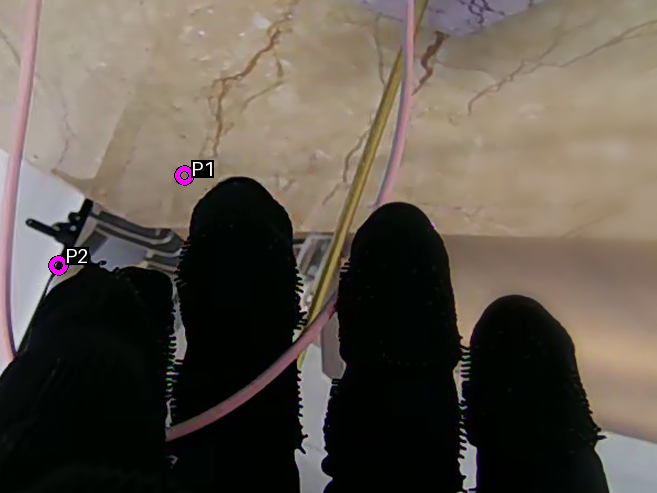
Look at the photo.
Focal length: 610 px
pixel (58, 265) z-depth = 95.8 cm
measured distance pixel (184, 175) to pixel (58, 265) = 44.9 cm
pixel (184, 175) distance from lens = 63.8 cm
